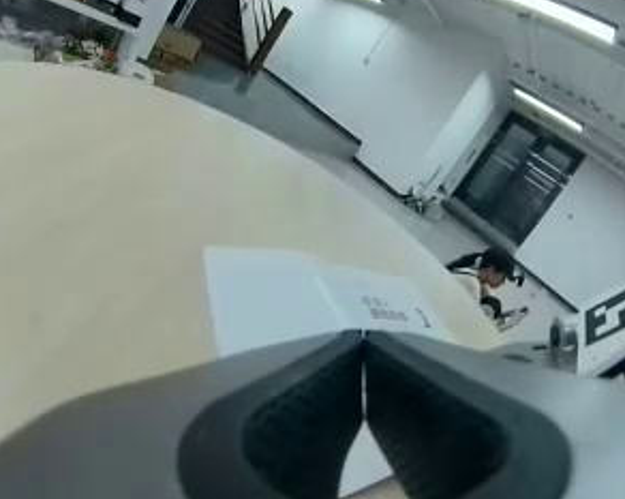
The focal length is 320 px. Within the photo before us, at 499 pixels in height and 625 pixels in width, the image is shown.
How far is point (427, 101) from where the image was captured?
13.513 feet

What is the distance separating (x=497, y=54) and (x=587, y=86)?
1.33 metres

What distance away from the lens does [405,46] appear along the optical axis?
13.542 feet

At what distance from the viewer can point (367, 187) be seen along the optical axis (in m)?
4.34

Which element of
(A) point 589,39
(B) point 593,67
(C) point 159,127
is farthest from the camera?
(B) point 593,67

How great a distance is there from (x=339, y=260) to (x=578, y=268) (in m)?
5.64

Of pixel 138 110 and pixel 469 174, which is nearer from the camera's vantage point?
pixel 138 110

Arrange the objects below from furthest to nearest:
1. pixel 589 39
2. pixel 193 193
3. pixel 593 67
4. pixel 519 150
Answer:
pixel 519 150 > pixel 593 67 > pixel 589 39 > pixel 193 193

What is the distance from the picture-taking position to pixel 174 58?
8.572 feet

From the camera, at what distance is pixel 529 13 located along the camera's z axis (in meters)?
2.12

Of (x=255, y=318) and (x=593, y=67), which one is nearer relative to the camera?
(x=255, y=318)

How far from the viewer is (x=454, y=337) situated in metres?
0.49

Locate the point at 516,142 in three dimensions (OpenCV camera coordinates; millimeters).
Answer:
(3324, -1642, 4373)

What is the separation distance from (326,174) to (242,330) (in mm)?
631

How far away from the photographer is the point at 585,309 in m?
0.19

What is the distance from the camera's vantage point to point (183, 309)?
11.44 inches

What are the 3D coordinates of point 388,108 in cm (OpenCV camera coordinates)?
(113.7, -214.4, 448.2)

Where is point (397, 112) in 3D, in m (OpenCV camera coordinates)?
(1.251, -2.044, 4.407)

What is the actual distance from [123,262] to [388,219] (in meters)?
0.67

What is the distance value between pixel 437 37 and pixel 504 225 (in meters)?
3.24

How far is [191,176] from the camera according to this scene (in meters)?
0.47

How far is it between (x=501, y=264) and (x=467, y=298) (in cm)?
123.4

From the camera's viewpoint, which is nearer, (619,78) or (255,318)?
(255,318)
